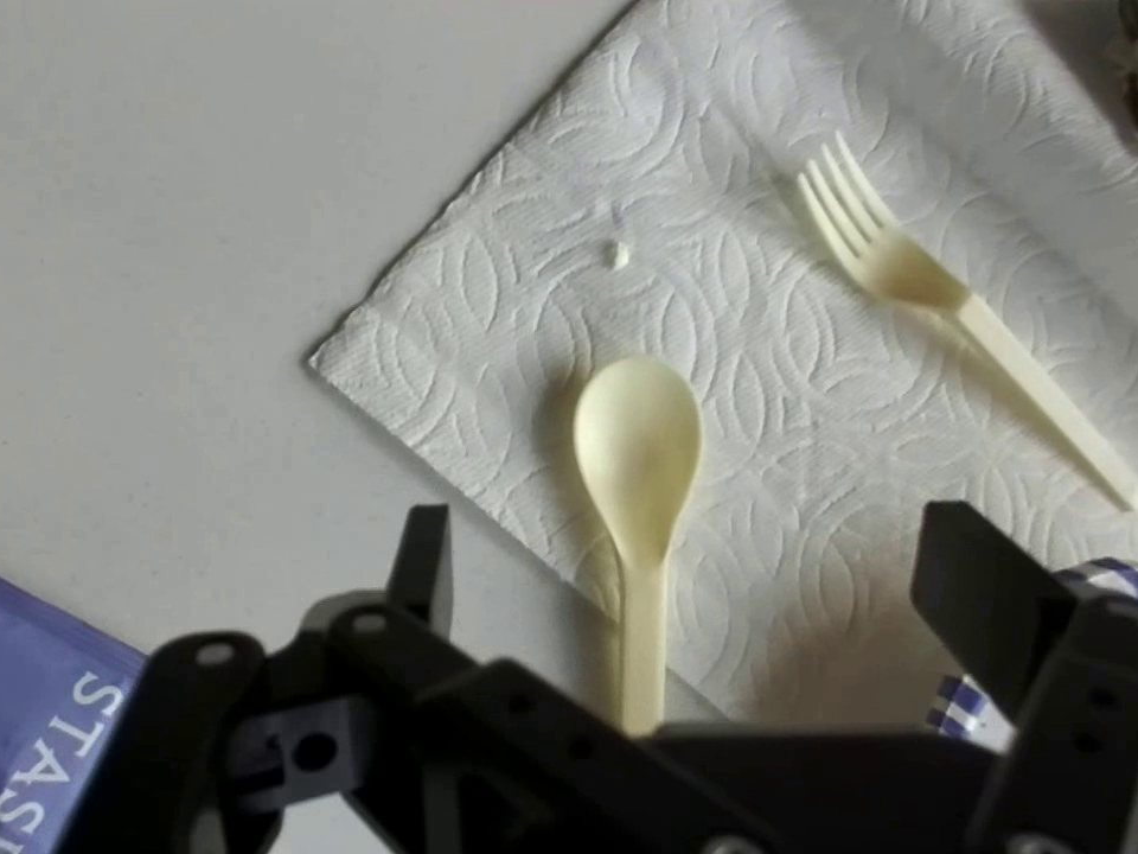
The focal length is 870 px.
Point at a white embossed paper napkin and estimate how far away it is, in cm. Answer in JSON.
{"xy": [769, 476], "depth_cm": 24.7}
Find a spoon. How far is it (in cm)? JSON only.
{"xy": [641, 534], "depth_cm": 23.1}
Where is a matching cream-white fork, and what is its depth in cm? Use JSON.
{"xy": [993, 339], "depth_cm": 25.6}
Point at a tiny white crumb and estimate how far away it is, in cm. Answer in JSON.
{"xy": [620, 254], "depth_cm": 24.2}
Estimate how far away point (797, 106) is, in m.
0.260
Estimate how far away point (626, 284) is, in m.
0.243
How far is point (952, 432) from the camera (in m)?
0.260
